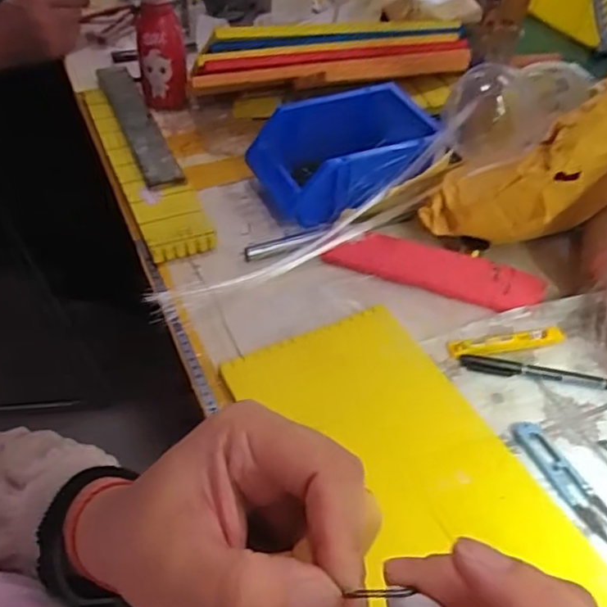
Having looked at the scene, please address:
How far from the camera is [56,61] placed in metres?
0.908

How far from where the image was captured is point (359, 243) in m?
0.598

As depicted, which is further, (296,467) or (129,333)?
(129,333)

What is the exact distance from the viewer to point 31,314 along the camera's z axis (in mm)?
1328

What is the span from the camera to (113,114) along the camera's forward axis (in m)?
0.782

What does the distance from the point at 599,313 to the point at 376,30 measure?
52.3 cm

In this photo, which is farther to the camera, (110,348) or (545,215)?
(110,348)

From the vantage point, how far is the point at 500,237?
58.9 centimetres

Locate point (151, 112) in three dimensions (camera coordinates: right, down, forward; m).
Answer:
(-0.194, -0.239, 0.785)

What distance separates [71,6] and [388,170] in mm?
590

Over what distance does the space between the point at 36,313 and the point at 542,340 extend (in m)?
1.131

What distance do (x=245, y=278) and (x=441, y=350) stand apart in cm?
19.5

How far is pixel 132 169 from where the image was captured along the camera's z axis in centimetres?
68.8

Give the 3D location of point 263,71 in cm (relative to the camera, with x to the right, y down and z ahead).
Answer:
(-4.9, -27.2, 75.0)

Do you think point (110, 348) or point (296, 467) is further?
point (110, 348)

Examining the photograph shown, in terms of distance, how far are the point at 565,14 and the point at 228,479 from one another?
3.605 feet

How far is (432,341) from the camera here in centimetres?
53.2

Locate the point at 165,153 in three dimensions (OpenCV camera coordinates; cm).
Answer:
(-15.6, -16.7, 69.8)

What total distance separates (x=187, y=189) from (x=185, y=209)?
3.4cm

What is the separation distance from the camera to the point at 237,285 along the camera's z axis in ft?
1.897

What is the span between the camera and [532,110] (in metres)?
0.611

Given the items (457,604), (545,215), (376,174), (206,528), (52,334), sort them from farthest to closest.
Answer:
(52,334) → (376,174) → (545,215) → (206,528) → (457,604)

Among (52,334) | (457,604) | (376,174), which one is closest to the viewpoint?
(457,604)
